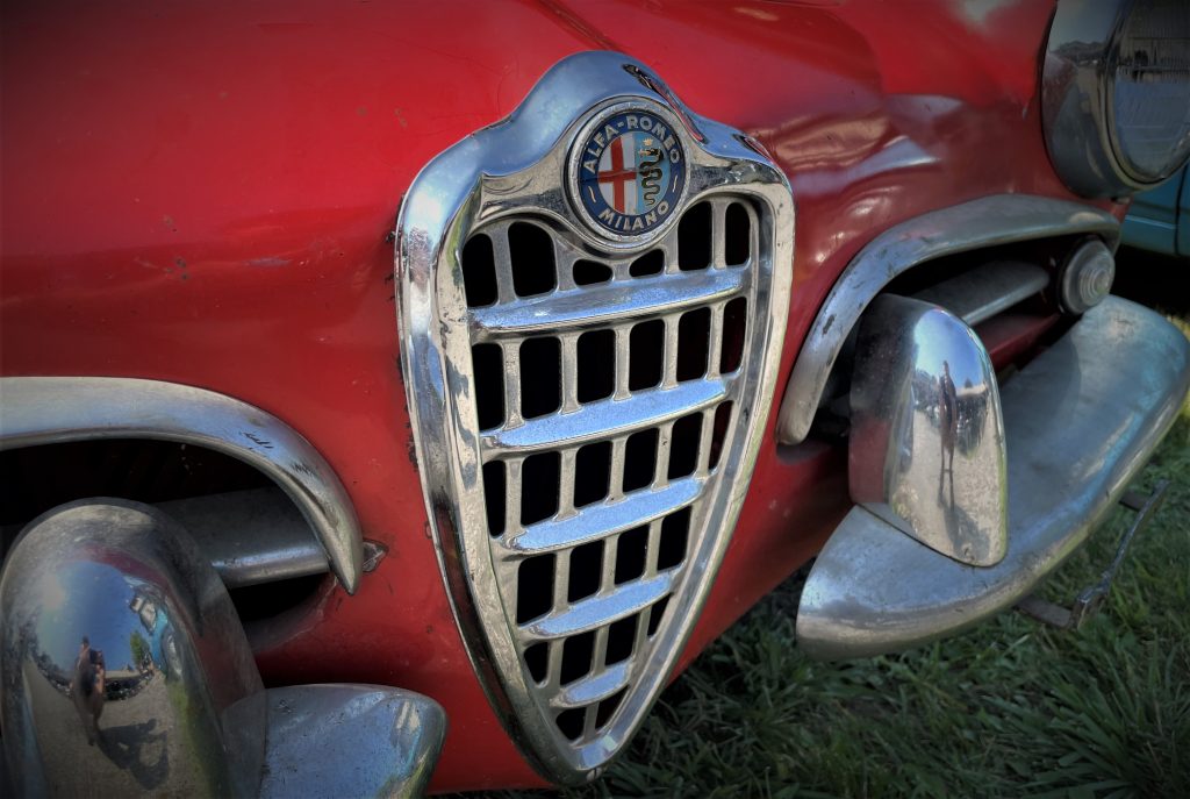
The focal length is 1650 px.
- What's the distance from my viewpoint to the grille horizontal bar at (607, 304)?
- approximately 80.3 cm
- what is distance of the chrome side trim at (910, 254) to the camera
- approximately 97.3 cm
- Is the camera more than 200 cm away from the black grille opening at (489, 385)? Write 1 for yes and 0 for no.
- 0
